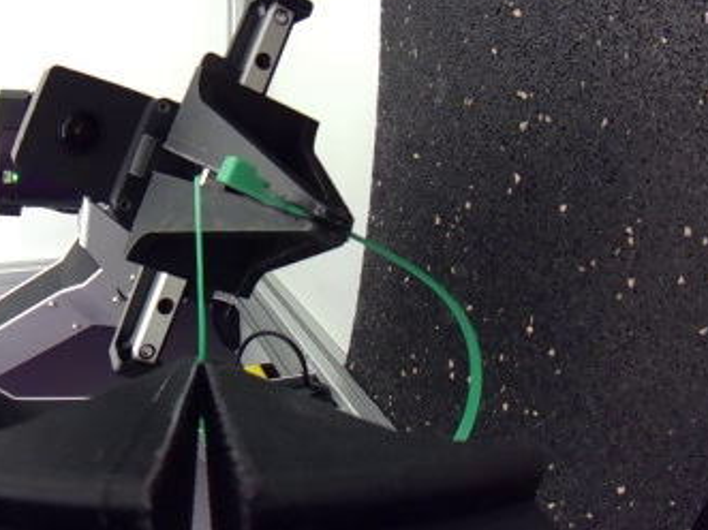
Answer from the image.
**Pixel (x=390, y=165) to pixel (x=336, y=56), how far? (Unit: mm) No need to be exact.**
About 153 millimeters.

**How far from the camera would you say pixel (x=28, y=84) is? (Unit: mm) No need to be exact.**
About 546 millimeters.

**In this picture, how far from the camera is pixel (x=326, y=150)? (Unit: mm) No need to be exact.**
Somewhere near 525 millimeters.

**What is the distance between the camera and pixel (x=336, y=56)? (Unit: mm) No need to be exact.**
475 millimeters, roughly.

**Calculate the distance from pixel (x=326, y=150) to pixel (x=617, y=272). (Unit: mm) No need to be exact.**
That's roughly 363 millimeters.

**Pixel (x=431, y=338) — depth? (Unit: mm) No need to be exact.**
Somewhere near 381 millimeters.

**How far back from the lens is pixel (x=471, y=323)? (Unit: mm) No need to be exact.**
Depth: 338 millimeters.

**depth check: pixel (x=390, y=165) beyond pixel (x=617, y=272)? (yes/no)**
Yes.

